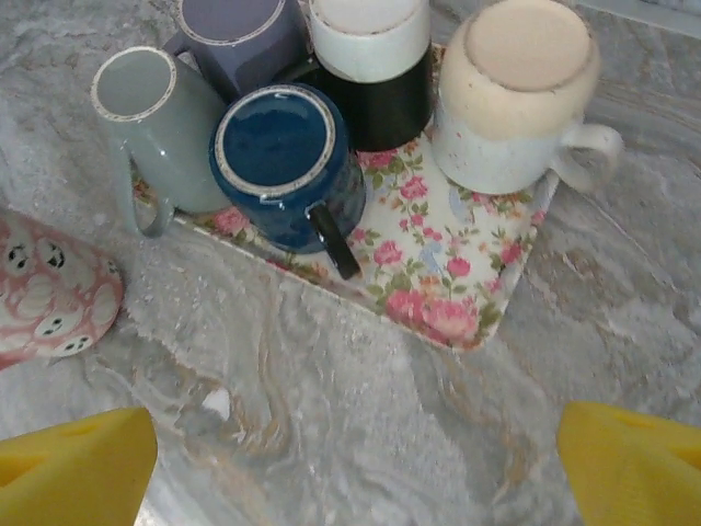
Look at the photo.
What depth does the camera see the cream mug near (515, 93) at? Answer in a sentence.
That's 0.221 m.
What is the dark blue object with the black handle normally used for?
It is normally used for drinking hot drinks such as coffee or tea.
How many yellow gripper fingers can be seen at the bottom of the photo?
Two fingers
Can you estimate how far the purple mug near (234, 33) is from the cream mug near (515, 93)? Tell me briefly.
~0.173 m
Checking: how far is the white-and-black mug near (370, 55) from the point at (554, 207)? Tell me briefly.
Approximately 0.168 m.
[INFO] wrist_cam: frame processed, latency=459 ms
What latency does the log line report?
The log line reports a latency of 459 ms.
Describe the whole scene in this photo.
Upside-down mugs in various colours are grouped on a floral tray, which sits on a grey marbled surface. A pink item printed with pale faces is partly visible at the left edge. Yellow gripper fingers show at the lower corners.
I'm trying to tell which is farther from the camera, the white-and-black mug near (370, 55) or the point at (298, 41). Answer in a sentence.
The point at (298, 41) is more distant.
